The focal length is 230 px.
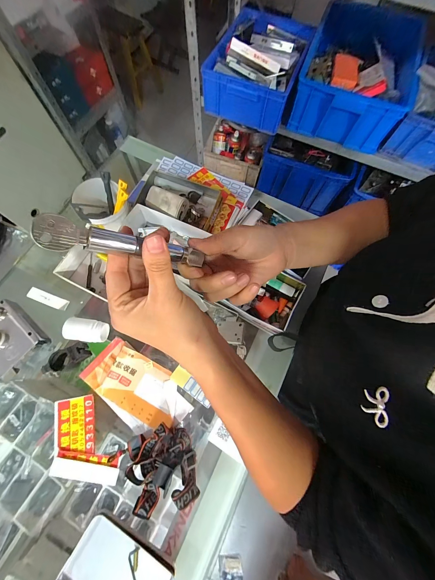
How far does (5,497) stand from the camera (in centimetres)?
44.9

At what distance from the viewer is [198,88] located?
874 millimetres

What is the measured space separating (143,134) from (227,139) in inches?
38.64

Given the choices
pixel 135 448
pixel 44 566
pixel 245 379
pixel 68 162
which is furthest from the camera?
pixel 68 162

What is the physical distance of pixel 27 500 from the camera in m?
0.462

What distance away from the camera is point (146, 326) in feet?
0.590

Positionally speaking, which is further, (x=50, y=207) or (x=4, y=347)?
(x=50, y=207)

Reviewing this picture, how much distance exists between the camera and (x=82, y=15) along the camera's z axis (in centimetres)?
108.7

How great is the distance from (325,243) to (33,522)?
0.707m

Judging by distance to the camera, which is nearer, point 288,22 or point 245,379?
point 245,379

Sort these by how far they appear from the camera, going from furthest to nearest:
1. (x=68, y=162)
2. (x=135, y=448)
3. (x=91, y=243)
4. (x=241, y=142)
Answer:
(x=68, y=162), (x=241, y=142), (x=135, y=448), (x=91, y=243)

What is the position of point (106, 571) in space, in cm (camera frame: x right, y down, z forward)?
(-15.0, 38.3, 32.3)

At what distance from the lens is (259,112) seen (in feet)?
2.577

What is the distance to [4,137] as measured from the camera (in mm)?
1057

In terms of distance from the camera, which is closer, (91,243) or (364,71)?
(91,243)

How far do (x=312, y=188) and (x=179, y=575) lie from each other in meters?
1.195

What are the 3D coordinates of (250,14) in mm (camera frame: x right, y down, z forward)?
(120, -1012, 829)

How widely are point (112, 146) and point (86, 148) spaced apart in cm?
19.5

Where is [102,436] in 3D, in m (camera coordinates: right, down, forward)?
(-0.258, 0.328, 0.528)

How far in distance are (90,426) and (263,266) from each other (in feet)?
1.208

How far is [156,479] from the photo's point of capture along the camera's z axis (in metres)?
0.332

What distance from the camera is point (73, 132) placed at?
1.278 meters

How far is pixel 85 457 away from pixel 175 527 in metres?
0.173
